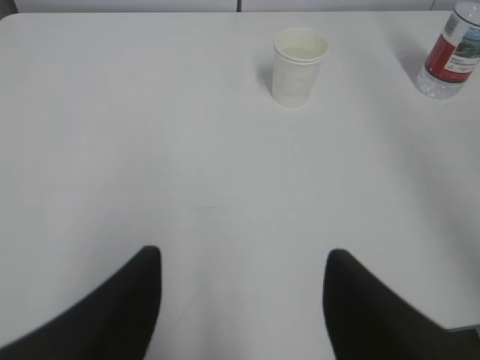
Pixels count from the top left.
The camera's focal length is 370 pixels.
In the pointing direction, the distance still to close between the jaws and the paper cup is 428mm.
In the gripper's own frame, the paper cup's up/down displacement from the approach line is 43mm up.
